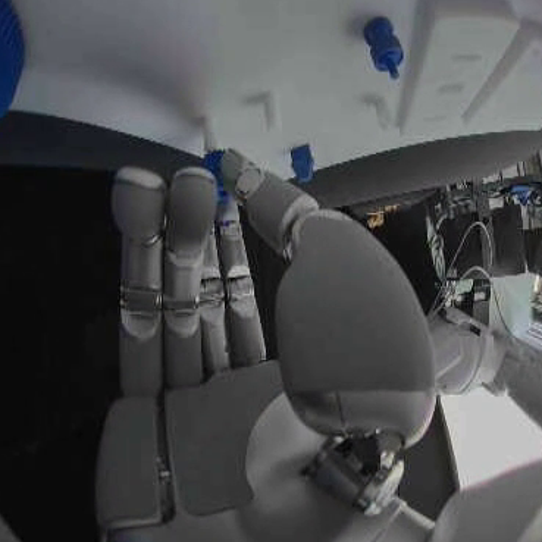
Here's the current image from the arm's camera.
Of the two, pixel 203,128 and pixel 253,91, the one nearest the camera is pixel 253,91.
Of pixel 256,102 and pixel 309,152, the one in front from the camera's view is pixel 256,102.
In camera coordinates, pixel 359,99 has a depth of 10.3 cm.
Taking depth into account, pixel 253,91 and pixel 178,103 are 4.2 cm apart.
Pixel 400,90 and pixel 256,102 sit about 9.4 cm from each other.
